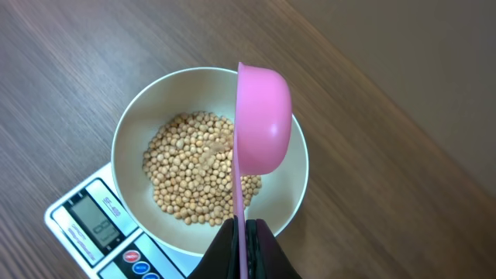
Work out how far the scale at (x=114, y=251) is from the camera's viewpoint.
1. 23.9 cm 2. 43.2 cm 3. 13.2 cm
1.

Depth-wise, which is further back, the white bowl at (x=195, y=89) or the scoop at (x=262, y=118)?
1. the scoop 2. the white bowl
2.

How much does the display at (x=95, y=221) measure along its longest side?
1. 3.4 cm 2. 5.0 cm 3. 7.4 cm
2.

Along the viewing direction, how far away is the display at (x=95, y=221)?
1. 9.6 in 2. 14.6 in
1.

